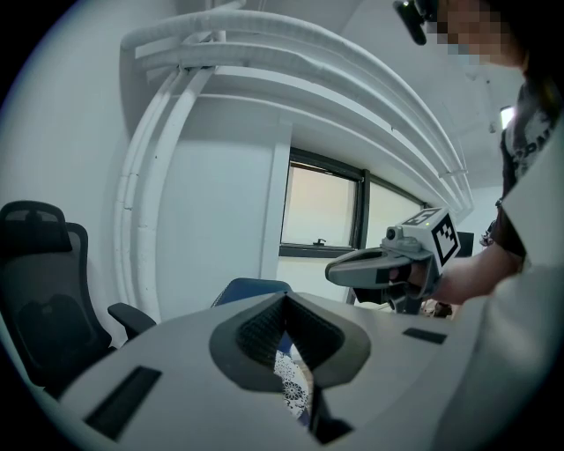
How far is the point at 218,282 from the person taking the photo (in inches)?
27.38

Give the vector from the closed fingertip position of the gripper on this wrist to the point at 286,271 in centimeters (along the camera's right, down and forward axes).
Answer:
(3.6, 34.1, 99.9)

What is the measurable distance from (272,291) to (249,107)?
1117mm

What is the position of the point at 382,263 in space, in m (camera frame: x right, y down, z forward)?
(0.125, 0.047, 0.138)

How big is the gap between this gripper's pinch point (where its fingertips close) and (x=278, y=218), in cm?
66.3

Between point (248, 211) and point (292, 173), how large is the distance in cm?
61.5

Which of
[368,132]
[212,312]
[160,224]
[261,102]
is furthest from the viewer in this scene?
[368,132]

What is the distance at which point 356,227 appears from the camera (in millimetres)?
1245

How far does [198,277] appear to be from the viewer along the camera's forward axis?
66.9 cm

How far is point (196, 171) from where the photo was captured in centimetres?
65.5

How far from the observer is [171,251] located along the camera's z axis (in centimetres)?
62.9

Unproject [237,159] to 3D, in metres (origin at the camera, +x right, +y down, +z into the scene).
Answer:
(-0.257, -0.386, 0.706)

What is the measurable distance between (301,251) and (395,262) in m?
0.981

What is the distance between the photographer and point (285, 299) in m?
0.103

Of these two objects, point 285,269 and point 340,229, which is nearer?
point 285,269

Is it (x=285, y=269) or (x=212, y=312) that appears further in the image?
(x=285, y=269)

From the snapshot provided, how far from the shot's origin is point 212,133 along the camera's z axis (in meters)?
0.664

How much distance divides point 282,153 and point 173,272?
973 mm

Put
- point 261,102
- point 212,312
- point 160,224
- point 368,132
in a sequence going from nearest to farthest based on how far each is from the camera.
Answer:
1. point 212,312
2. point 160,224
3. point 261,102
4. point 368,132

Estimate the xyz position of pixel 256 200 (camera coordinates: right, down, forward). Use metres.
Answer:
(-0.146, -0.145, 0.737)

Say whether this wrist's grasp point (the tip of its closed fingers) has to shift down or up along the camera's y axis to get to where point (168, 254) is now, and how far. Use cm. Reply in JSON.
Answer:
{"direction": "down", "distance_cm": 10.9}

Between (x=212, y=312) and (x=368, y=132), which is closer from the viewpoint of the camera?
(x=212, y=312)

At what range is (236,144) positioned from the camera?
0.701 metres

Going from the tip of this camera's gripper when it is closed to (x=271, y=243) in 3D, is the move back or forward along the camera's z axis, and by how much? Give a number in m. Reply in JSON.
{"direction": "forward", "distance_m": 0.649}

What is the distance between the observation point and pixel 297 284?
1.137m

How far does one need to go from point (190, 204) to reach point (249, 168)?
15.47 inches

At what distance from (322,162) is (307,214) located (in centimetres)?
50.0
